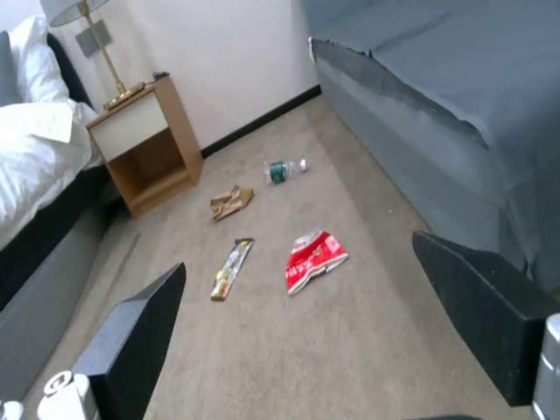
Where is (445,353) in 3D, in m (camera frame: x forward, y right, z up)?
(0.473, 0.277, -0.187)

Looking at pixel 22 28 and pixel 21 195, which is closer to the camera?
pixel 21 195

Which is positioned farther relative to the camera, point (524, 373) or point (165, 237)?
point (165, 237)

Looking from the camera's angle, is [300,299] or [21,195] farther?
[21,195]

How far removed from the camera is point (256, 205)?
3.655 feet

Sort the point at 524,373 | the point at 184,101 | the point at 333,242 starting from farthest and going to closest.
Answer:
1. the point at 184,101
2. the point at 333,242
3. the point at 524,373

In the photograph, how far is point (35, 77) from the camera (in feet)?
4.623

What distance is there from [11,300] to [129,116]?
2.466 ft

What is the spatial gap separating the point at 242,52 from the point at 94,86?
2.845 feet

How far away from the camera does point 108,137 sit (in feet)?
4.655

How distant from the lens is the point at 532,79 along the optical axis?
0.336 m

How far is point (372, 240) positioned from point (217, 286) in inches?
17.69

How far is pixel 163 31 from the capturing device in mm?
1576

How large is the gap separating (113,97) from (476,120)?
71.97 inches

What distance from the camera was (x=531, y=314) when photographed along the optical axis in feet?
0.235

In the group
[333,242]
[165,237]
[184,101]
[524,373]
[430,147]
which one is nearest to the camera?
[524,373]

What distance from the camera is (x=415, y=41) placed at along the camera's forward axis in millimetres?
614

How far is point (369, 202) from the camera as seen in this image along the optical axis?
2.731 feet

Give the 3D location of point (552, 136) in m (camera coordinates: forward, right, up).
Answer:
(0.319, 0.308, 0.058)

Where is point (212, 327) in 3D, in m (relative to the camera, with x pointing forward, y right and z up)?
(0.744, -0.176, -0.240)

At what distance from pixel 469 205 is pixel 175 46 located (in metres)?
1.612

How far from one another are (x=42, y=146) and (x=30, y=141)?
40 millimetres

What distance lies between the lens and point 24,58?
1.395 m
